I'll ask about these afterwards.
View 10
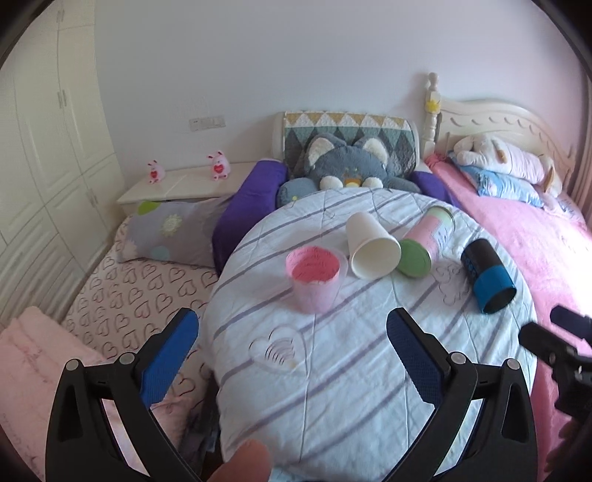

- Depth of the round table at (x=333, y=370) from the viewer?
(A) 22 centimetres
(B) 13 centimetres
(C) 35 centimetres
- (A) 22 centimetres
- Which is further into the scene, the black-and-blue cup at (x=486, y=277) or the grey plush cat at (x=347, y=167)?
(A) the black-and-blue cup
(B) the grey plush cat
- (B) the grey plush cat
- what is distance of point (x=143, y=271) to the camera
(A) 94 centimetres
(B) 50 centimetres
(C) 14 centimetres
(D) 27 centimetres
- (A) 94 centimetres
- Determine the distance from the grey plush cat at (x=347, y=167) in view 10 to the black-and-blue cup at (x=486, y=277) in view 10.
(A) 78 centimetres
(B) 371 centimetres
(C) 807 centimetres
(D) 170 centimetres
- (A) 78 centimetres
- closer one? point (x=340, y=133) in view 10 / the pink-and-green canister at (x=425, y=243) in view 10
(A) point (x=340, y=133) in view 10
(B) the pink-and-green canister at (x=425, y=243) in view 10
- (B) the pink-and-green canister at (x=425, y=243) in view 10
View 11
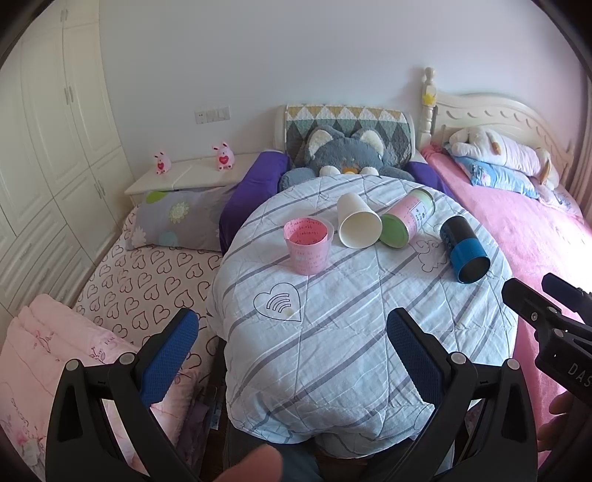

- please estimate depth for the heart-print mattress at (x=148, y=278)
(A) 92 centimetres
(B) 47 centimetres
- (A) 92 centimetres
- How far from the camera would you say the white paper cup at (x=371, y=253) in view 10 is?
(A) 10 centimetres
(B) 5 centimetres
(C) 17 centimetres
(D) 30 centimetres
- (D) 30 centimetres
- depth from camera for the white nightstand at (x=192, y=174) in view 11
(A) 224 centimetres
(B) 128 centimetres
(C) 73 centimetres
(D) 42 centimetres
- (B) 128 centimetres
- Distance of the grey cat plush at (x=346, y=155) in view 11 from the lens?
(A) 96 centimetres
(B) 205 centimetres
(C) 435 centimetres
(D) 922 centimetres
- (A) 96 centimetres
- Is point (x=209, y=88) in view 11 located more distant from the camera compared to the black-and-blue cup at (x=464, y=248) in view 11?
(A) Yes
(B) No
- (A) Yes
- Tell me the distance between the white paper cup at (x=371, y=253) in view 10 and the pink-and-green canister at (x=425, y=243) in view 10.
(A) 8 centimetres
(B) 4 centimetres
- (A) 8 centimetres
